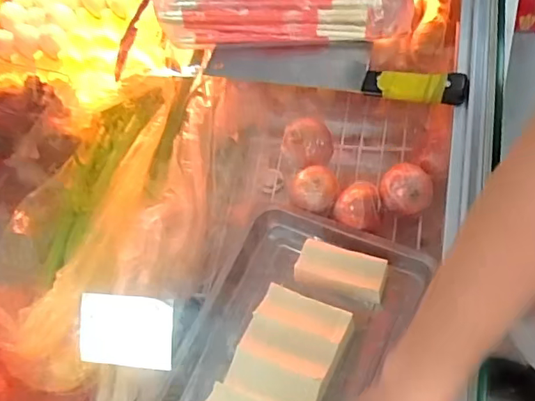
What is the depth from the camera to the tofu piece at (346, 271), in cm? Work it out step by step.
Opposite edges: (297, 258), (384, 285)
Actual size across the line of sight ≈ 12.4 cm
Apparent size = √((384 − 297)² + (285 − 258)²) = 91 px
Focal length ≈ 490 px
Distance from the camera = focal length × actual size / apparent size = 490 × 12.4 / 91 = 66.8 cm
